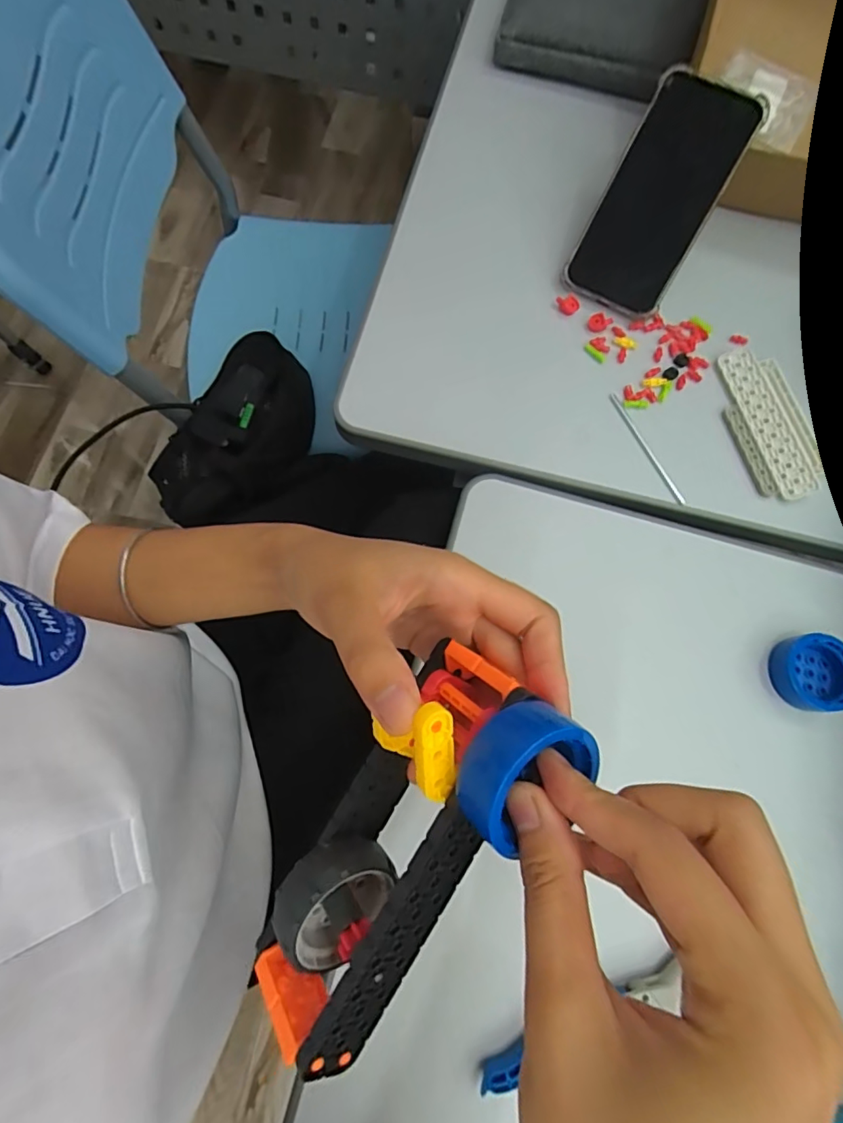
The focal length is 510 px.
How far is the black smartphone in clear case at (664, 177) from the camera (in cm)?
39.9
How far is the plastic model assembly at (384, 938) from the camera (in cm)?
19.6
